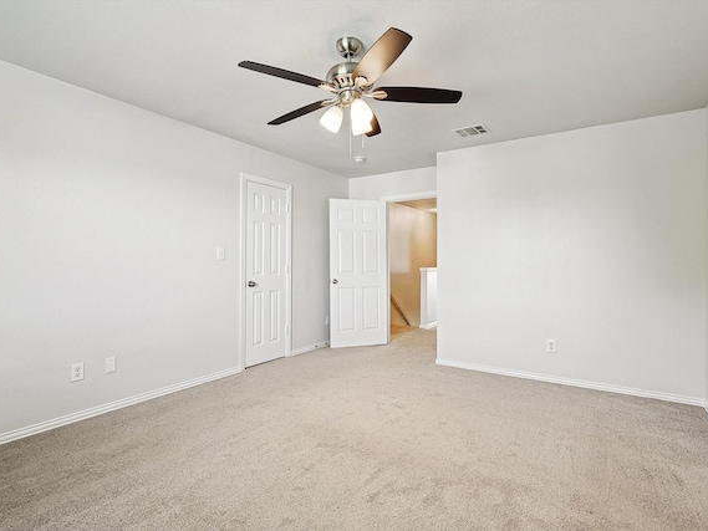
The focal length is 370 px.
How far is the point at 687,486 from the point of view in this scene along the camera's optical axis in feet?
6.05

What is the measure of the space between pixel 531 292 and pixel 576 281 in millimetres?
407

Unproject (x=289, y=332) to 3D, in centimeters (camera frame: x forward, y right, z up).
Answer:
(456, -79, -83)

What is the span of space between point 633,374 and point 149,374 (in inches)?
165

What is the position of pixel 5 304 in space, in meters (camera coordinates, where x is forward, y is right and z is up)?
(2.39, -2.21, -0.25)

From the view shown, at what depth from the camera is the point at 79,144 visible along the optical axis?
274 cm

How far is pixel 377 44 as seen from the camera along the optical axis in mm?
1571

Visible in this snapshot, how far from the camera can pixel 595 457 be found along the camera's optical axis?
2144 mm

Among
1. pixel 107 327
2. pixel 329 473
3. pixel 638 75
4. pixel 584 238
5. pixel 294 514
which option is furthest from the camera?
pixel 584 238

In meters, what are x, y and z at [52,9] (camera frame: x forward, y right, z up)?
(1.89, -1.51, 1.29)

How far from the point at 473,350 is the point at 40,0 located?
4.17 m

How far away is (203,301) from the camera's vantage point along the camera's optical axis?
11.8 feet

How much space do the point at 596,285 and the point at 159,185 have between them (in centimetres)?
402

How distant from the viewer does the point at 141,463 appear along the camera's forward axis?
83.8 inches

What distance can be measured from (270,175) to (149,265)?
173 centimetres

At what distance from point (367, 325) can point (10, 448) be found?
12.0 feet

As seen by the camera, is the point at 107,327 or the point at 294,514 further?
the point at 107,327

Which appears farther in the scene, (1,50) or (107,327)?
(107,327)

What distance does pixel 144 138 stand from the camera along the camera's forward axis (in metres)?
3.14

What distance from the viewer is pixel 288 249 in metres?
4.57

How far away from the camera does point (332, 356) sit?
179 inches

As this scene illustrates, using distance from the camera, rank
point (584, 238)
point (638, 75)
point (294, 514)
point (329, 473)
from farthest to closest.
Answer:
1. point (584, 238)
2. point (638, 75)
3. point (329, 473)
4. point (294, 514)

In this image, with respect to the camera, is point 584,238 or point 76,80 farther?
point 584,238
